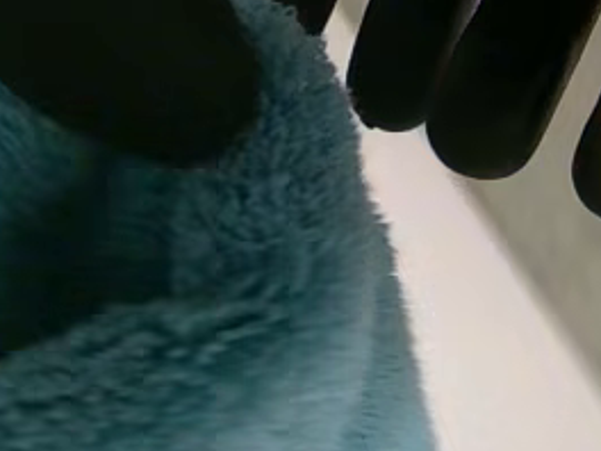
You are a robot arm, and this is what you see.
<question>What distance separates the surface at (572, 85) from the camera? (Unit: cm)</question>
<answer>62.0 centimeters.</answer>
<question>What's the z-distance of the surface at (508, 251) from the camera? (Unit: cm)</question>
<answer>64.6 centimeters.</answer>
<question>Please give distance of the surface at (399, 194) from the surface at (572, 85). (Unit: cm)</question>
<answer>15.1 centimeters.</answer>
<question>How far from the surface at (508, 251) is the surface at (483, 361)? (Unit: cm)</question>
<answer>12.8 centimeters.</answer>
